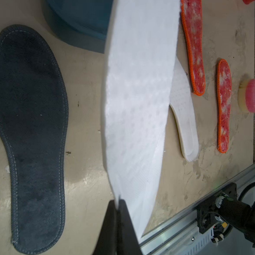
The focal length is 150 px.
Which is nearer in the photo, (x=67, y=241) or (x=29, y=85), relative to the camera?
(x=29, y=85)

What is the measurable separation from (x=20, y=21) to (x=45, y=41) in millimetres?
31

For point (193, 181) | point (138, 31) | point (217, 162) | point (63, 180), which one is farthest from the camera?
point (217, 162)

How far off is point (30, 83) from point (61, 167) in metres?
0.108

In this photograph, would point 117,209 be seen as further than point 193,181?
No

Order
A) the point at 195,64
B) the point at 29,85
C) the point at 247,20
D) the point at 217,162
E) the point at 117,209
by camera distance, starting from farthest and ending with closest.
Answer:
1. the point at 247,20
2. the point at 217,162
3. the point at 195,64
4. the point at 29,85
5. the point at 117,209

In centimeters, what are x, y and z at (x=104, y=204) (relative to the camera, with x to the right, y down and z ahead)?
(-3.9, 11.7, 23.9)

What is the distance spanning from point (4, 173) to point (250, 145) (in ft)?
2.318

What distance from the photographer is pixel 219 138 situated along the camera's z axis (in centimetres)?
42.4

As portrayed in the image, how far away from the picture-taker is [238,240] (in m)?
0.536

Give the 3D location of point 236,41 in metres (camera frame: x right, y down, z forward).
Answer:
(0.329, -0.246, 0.461)

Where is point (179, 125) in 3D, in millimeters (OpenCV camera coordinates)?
(109, -5, 322)

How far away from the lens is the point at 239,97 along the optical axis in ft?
1.590

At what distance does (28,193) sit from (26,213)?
0.024 m

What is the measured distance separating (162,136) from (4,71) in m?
0.180

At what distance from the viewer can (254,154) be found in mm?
609

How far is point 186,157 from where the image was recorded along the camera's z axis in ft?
1.125

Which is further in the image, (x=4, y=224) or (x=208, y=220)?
(x=208, y=220)

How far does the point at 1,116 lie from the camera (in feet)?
0.508

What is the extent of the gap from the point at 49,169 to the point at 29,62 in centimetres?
12.6

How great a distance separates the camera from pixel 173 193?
0.338 meters

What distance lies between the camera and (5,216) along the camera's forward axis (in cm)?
16.8

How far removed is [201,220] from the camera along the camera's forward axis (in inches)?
15.34
